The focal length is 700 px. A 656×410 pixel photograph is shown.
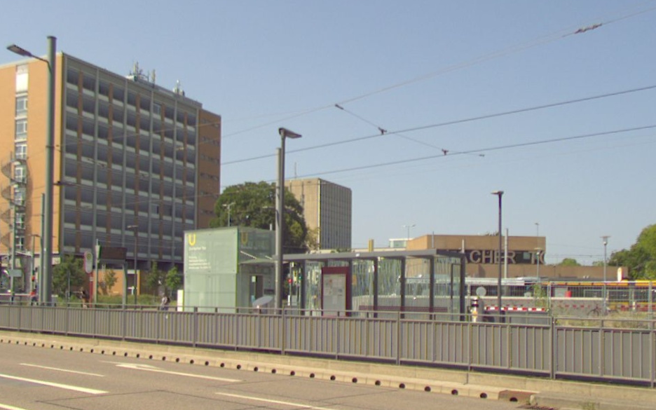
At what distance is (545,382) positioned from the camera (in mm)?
10608

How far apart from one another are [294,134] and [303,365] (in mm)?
4795

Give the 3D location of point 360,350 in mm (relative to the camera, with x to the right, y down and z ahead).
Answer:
(609, 2664, 13039)

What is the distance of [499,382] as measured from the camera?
11054 mm

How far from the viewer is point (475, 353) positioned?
11524 mm

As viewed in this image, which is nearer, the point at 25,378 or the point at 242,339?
the point at 25,378

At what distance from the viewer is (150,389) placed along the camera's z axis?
10.4 metres

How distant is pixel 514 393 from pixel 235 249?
22.3 meters

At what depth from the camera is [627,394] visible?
984cm

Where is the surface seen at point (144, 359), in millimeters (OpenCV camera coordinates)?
(-4332, 3540, 16139)

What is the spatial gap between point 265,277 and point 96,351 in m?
16.0

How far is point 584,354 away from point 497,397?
55.7 inches

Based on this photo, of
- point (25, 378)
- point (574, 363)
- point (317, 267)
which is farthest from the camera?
point (317, 267)

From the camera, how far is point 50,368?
533 inches

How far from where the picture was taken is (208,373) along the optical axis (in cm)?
1331

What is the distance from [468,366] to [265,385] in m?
3.50

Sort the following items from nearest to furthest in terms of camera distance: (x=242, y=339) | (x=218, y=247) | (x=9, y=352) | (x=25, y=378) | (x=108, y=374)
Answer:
(x=25, y=378), (x=108, y=374), (x=242, y=339), (x=9, y=352), (x=218, y=247)

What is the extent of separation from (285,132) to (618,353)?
313 inches

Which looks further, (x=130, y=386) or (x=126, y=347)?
(x=126, y=347)

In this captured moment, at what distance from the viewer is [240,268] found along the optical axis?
103 ft

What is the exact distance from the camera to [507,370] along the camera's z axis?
1151cm

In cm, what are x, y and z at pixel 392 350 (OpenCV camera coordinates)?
(116, 256, 1254)

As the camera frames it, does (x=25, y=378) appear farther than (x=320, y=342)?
No
